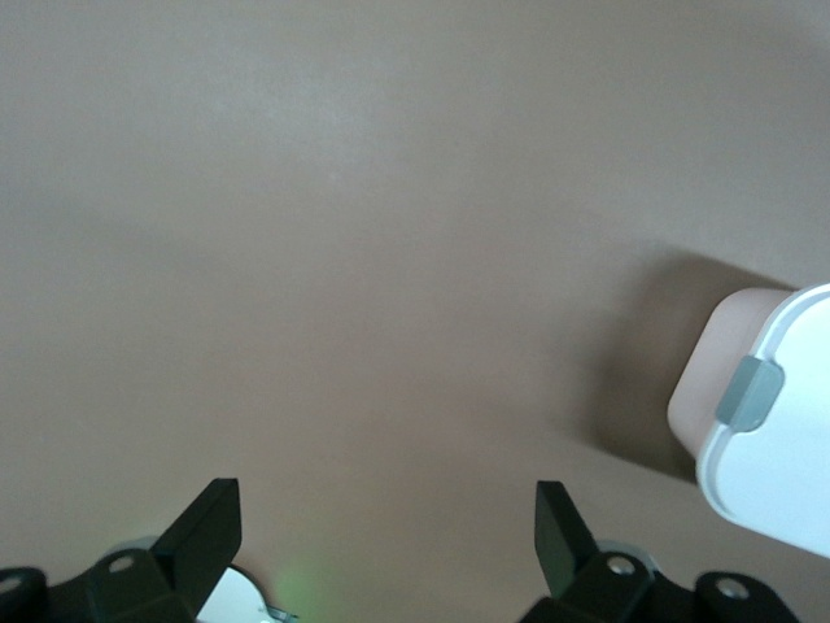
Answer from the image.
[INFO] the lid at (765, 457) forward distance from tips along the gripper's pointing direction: 27.4 cm
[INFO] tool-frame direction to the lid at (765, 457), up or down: down
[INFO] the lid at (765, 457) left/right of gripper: right
